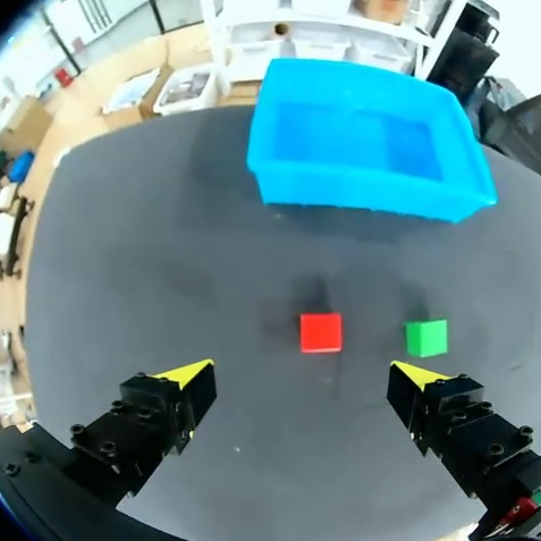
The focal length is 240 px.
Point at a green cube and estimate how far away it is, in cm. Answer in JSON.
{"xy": [425, 338], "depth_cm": 18.3}
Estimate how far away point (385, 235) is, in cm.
22.5
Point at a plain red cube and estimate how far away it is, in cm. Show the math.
Position in the image: (320, 328)
Edge pixels: (301, 333), (341, 333)
Apparent size = 341 - 301 = 40 px
Real size ≈ 3.1 cm
Depth = focal length * real size / apparent size = 240 * 3.1 / 40 = 18.6 cm
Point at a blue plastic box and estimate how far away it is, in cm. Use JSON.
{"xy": [348, 134], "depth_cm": 24.2}
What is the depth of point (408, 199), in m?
0.193
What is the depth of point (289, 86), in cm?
21.6
